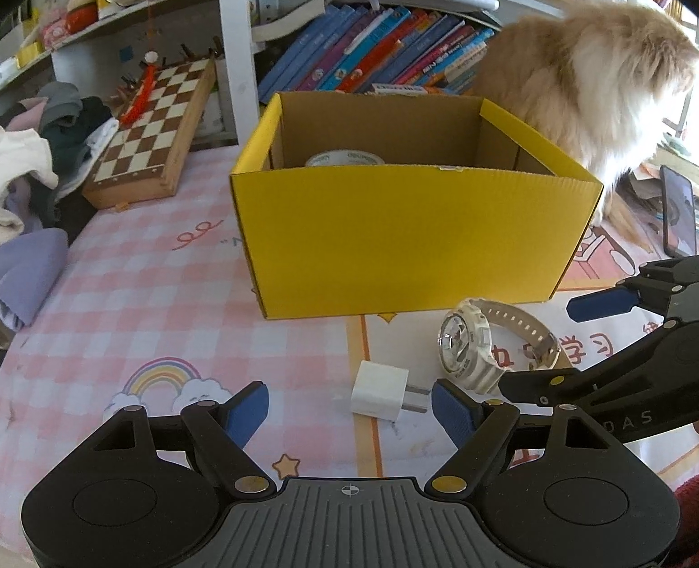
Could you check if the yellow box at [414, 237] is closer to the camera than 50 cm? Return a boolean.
true
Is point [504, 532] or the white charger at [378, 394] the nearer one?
point [504, 532]
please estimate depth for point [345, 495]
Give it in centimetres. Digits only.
5.5
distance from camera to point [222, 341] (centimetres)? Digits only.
22.8
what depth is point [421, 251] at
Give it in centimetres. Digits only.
21.0
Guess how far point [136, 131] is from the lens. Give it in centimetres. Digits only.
37.9
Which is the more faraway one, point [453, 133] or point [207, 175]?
point [207, 175]
